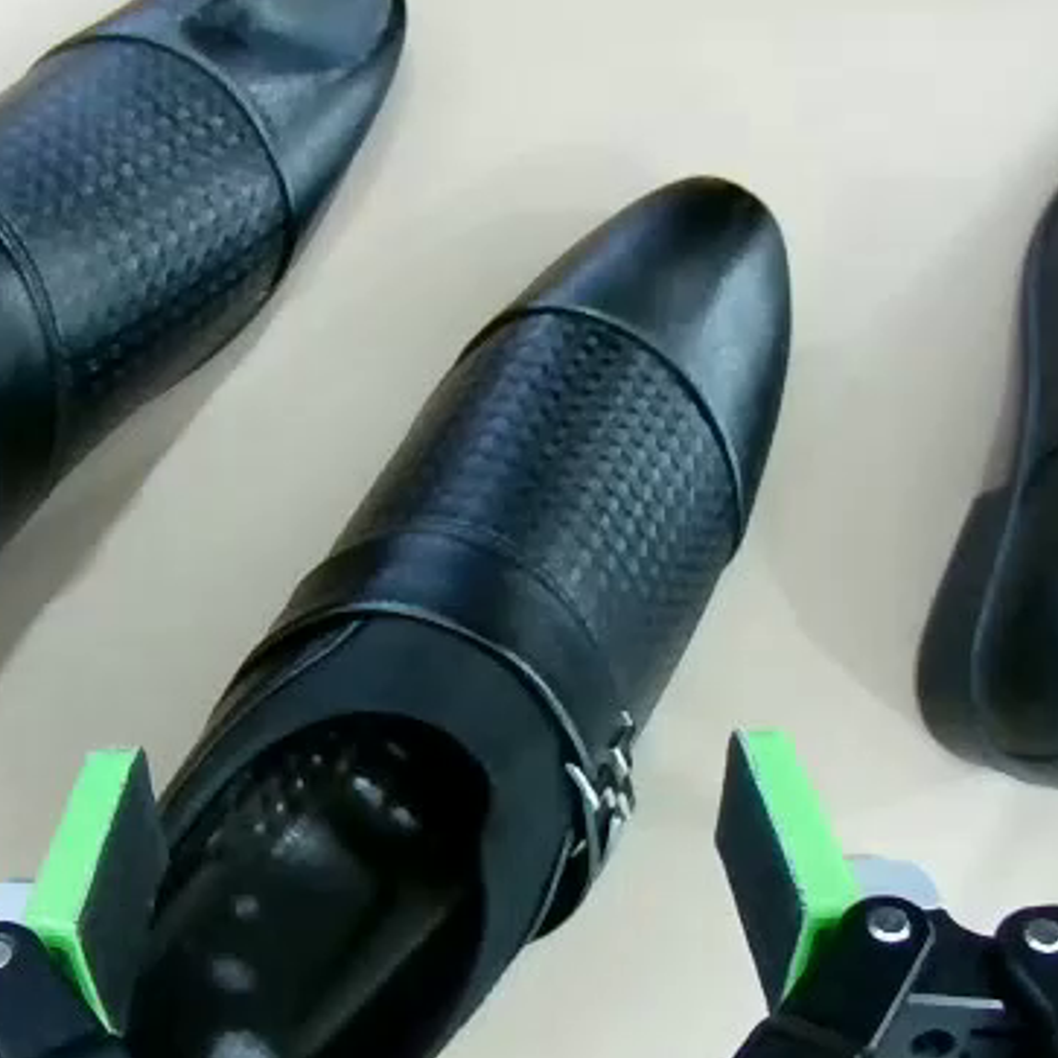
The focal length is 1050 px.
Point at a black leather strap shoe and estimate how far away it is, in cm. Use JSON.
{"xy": [400, 797], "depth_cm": 17.0}
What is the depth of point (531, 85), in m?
0.286
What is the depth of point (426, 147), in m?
0.279
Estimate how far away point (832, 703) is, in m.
0.273
